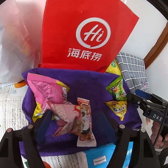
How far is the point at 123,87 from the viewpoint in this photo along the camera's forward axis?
0.291 meters

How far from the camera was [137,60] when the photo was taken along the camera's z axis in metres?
0.399

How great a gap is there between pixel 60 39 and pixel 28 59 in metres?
0.097

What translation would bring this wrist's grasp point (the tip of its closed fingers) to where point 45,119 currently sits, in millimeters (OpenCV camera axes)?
(-33, -2, -46)

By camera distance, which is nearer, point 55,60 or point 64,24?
point 64,24

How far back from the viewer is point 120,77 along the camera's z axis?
0.790 feet

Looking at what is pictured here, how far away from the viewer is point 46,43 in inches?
5.69

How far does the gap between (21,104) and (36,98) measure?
5.5cm

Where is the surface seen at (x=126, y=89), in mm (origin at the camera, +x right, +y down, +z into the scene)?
(172, 20, 285)

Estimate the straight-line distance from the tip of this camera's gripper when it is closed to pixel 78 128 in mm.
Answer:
38

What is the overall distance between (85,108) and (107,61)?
0.532ft

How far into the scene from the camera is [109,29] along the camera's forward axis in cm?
14.9

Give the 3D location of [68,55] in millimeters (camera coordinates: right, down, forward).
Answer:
(-39, -74, 192)

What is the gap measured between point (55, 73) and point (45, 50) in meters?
0.071

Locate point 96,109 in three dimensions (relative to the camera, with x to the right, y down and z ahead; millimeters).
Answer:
(36, 71, 216)

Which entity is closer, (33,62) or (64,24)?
(64,24)

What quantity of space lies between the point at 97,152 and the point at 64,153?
0.060 meters

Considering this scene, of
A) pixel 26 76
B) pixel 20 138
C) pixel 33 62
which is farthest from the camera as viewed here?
pixel 33 62

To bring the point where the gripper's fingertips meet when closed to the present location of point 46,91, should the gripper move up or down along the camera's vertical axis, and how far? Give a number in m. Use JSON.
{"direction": "up", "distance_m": 0.030}

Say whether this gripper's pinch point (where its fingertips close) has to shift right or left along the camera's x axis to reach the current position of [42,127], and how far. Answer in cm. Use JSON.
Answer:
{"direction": "left", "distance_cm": 3.2}

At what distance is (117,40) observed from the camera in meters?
0.182

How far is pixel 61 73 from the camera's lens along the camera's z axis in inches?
8.49

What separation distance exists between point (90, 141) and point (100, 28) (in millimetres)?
239

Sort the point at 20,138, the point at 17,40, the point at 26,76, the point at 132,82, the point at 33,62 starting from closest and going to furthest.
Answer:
1. the point at 20,138
2. the point at 17,40
3. the point at 26,76
4. the point at 33,62
5. the point at 132,82

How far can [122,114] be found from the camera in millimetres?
213

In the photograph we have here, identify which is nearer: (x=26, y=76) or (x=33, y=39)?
(x=26, y=76)

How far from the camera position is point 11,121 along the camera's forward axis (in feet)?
0.363
